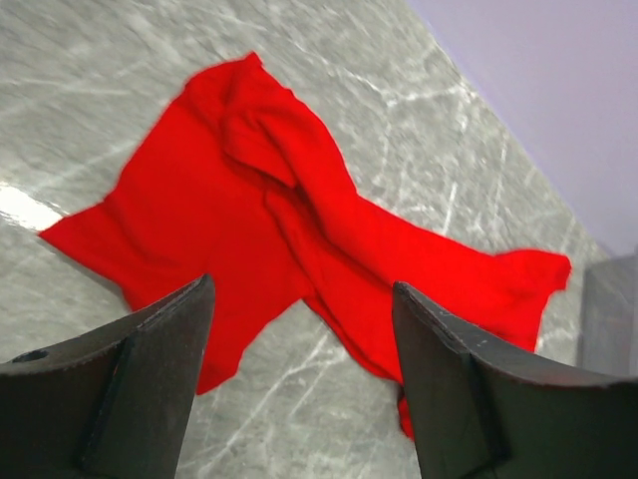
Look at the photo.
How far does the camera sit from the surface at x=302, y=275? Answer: 35.8cm
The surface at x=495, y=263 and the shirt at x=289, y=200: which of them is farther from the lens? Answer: The surface at x=495, y=263
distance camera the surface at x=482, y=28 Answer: 51.3cm
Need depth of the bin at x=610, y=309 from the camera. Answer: 75.6cm
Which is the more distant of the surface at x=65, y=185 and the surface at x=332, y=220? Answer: The surface at x=332, y=220
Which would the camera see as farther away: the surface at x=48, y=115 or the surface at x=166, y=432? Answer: The surface at x=48, y=115
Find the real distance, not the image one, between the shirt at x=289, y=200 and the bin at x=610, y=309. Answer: 74.4cm
